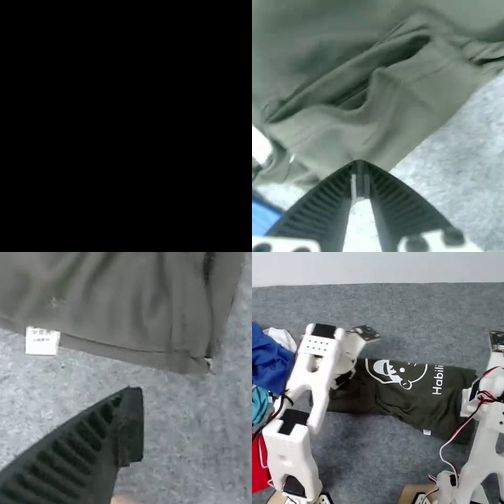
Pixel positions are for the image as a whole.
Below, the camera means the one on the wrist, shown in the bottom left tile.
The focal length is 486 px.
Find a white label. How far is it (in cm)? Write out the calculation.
Location: (40, 341)
Edges: (27, 340), (60, 342)
Span in pixels = sqrt((60 - 27)^2 + (342 - 340)^2) = 33 px
Actual span: about 1.7 cm
Distance from the camera = focal length * actual span / span in pixels = 486 * 1.7 / 33 = 25.0 cm
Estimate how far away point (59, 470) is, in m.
0.098
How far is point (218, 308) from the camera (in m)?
0.240
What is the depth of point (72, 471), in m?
0.098
